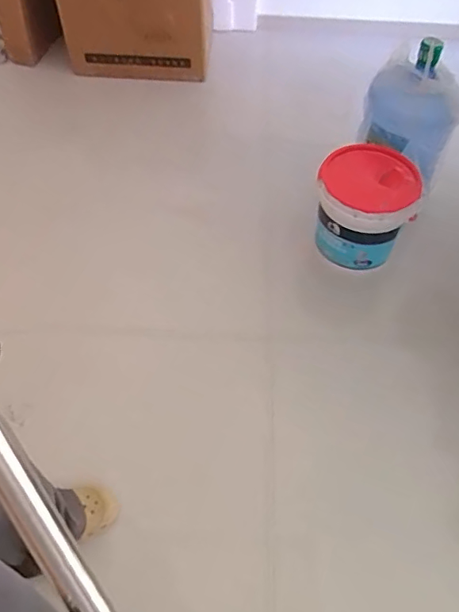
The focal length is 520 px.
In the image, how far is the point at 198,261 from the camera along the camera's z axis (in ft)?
7.407

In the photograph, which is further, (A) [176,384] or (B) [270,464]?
(A) [176,384]

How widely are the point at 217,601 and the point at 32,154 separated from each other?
1909 millimetres

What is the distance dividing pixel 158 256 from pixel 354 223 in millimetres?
1195

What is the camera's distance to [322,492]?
48.99 inches

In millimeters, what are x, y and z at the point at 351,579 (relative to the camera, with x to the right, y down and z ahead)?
(260, 577, 1107)

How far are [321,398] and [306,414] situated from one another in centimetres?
6.4

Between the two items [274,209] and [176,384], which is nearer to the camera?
[176,384]

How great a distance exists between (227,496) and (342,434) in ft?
1.097

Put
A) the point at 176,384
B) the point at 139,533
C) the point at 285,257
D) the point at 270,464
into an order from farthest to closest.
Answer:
the point at 285,257 > the point at 176,384 > the point at 270,464 > the point at 139,533

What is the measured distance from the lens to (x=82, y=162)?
7.461ft

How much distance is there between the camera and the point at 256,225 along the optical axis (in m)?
2.180

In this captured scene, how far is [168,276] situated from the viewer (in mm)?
2276

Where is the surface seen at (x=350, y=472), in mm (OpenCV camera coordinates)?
(298, 407, 1271)

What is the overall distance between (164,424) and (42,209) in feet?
4.459

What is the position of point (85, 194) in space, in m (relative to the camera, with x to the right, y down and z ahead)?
(-0.631, -0.488, 2.298)

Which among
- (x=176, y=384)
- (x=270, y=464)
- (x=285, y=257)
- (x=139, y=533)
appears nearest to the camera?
(x=139, y=533)

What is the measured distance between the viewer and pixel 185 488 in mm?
1214

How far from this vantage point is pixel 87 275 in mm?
2291

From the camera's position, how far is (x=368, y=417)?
1348 mm

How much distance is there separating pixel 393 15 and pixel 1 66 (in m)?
1.794

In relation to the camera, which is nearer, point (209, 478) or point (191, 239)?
point (209, 478)

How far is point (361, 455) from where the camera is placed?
1.290 m
